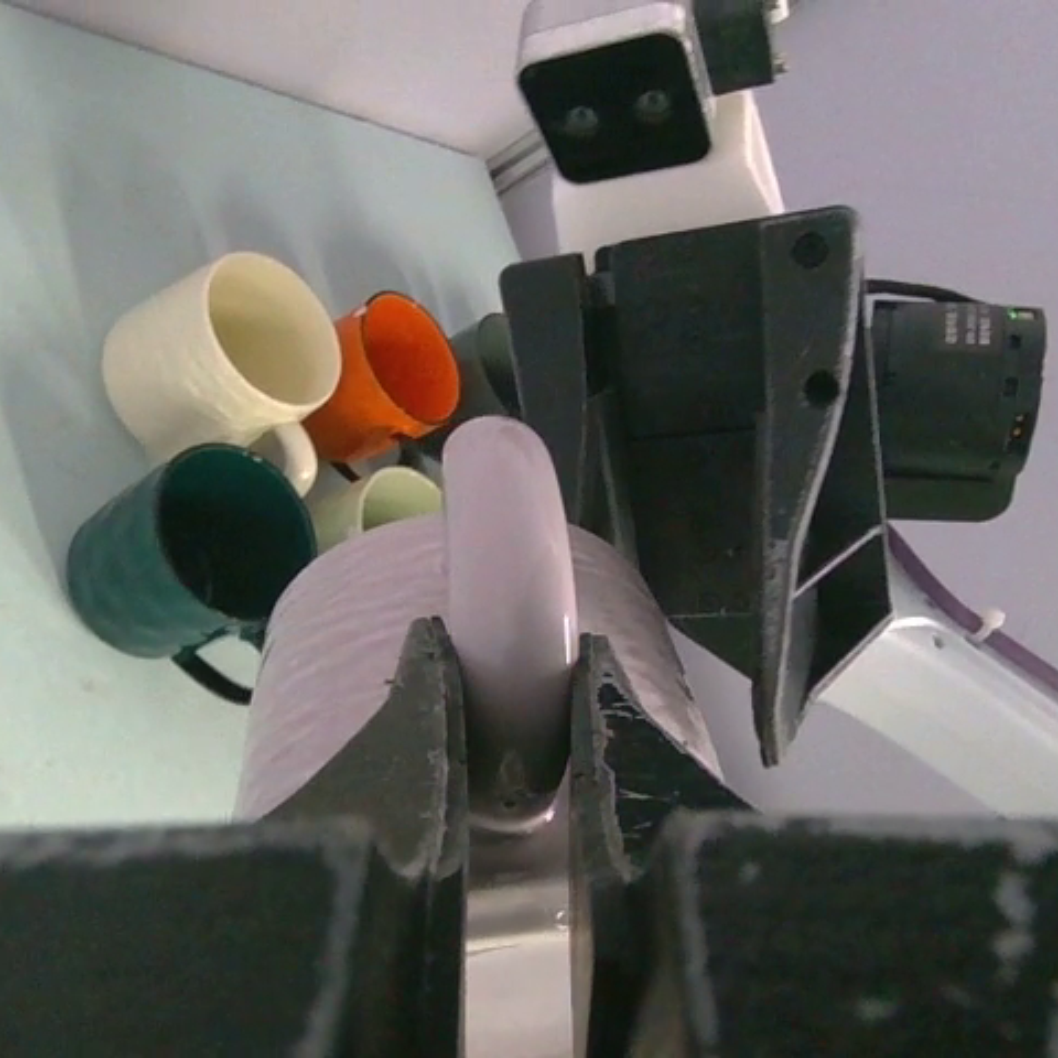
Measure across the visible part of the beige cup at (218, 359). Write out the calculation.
Physical span ≈ 11.8 cm
Opposite edges: (108, 336), (334, 385)
Apparent span = sqrt((334 - 108)^2 + (385 - 336)^2) = 231 px
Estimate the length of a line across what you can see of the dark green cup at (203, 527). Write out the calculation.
Physical span ≈ 10.9 cm
Opposite edges: (143, 656), (240, 448)
Apparent span = sqrt((240 - 143)^2 + (656 - 448)^2) = 230 px
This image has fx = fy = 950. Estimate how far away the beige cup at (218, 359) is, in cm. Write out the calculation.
Depth = focal length * physical span / apparent span = 950 * 11.8 / 231 = 48.5 cm
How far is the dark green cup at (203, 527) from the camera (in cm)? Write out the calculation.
Depth = focal length * physical span / apparent span = 950 * 10.9 / 230 = 45.0 cm
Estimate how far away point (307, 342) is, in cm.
52.9
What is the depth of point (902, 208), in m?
0.78
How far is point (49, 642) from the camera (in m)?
0.44
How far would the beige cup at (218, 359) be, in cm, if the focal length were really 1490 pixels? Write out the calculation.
Depth = focal length * physical span / apparent span = 1490 * 11.8 / 231 = 76.1 cm
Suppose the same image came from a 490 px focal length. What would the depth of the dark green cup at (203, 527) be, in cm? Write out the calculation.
Depth = focal length * physical span / apparent span = 490 * 10.9 / 230 = 23.2 cm
